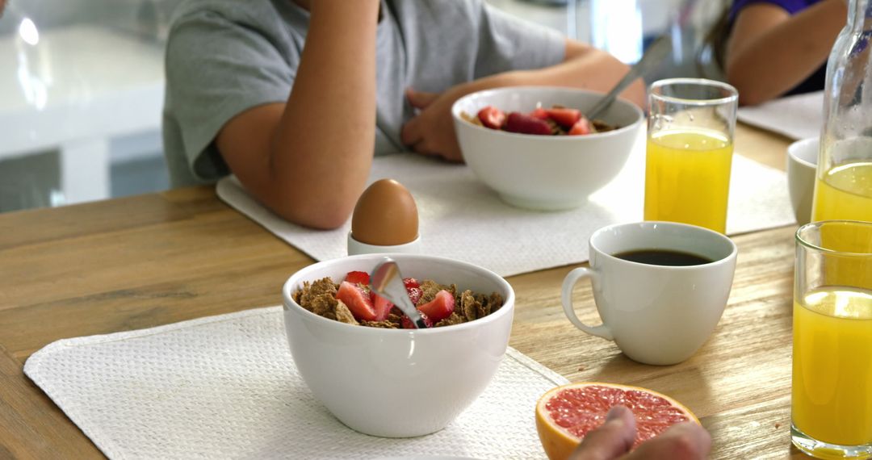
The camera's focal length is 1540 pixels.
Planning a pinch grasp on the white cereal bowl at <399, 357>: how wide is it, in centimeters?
12.5 cm.
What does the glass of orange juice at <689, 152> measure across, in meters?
0.064 m.
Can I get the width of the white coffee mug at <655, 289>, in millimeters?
91 mm.
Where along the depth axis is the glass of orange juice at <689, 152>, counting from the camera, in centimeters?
115.9 cm.
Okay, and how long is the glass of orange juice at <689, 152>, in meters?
0.111 m.
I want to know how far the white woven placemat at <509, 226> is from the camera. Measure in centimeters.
124.1 cm.
